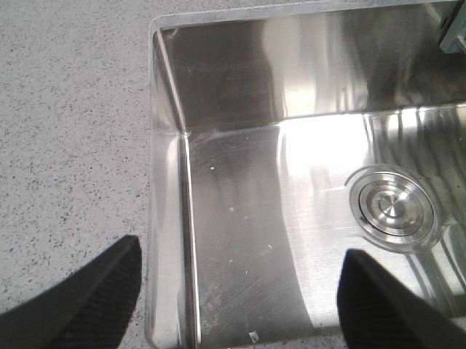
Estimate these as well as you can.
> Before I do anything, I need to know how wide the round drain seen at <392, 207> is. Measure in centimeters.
It's about 11.5 centimeters across.
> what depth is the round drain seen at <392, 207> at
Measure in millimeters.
Close to 508 millimeters.
